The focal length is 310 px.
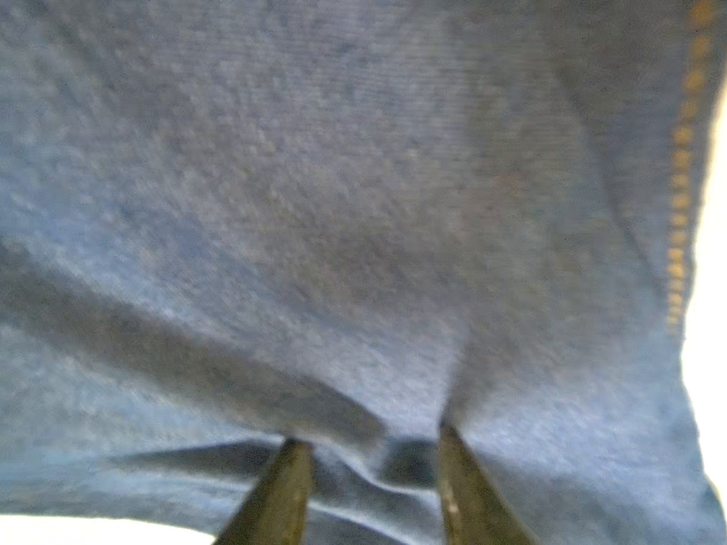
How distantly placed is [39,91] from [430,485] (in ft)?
0.452

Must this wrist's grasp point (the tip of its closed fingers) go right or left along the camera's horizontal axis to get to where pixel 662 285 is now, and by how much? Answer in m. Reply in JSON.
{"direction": "right", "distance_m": 0.073}

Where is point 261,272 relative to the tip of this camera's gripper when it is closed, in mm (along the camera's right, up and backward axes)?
(-26, 50, 23)

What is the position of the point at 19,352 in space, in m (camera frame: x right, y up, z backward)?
(-0.080, -0.017, -0.074)

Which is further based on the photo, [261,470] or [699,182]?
[261,470]

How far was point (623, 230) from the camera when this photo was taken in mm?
67

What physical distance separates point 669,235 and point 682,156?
0.018m

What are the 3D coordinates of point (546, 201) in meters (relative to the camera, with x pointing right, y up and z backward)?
(0.039, 0.014, -0.063)

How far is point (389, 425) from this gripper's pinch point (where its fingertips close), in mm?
8

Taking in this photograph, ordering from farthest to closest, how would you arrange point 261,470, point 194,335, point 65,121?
point 261,470, point 194,335, point 65,121

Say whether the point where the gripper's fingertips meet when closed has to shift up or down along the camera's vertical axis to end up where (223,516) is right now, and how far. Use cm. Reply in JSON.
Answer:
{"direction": "down", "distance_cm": 3.6}

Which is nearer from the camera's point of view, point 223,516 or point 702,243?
point 702,243

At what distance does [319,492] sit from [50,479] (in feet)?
0.275

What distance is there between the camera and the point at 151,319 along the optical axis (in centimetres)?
7.7

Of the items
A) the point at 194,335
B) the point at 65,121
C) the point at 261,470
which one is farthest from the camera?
the point at 261,470

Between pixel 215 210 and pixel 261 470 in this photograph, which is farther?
pixel 261 470

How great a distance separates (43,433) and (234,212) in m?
0.084

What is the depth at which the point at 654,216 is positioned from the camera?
0.215ft

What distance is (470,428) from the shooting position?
9.8 cm

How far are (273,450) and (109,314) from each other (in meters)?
0.060

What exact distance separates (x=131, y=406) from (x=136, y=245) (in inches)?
1.84

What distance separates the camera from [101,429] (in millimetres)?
89

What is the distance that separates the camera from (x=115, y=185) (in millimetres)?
60

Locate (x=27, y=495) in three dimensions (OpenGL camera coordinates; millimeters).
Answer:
(-108, -67, -102)

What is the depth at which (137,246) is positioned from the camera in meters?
0.066

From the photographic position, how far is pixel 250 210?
0.065 meters

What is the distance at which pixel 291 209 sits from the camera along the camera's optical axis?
0.213ft
